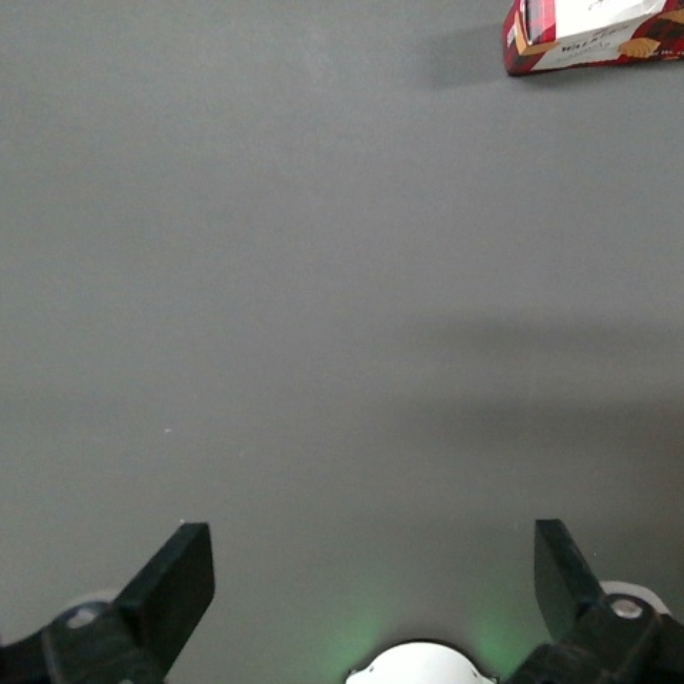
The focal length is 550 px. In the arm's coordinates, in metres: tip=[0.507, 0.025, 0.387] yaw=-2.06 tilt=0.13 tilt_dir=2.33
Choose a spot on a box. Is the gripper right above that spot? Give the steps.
Box: at (647, 33)
Spot straight below the gripper: (411, 290)
Error right in the picture ≈ 0.182 m
Error up in the picture ≈ 0.208 m
Picture right, in the arm's axes = (cos(yaw), sin(yaw)) = (cos(-2.06), sin(-2.06)) = (-0.470, -0.883)
Picture up, in the arm's axes = (-sin(yaw), cos(yaw)) = (0.883, -0.470)
Move = error right × picture right + error up × picture up = 0.182 × (-0.470, -0.883) + 0.208 × (0.883, -0.470) = (0.098, -0.258) m
Target = tip + move = (0.507, 0.025) + (0.098, -0.258) = (0.605, -0.233) m
Length of the move = √(0.098² + (-0.258)²) = 0.276 m
Lined up (within 0.02 m)? 0.276 ≥ 0.02, so no
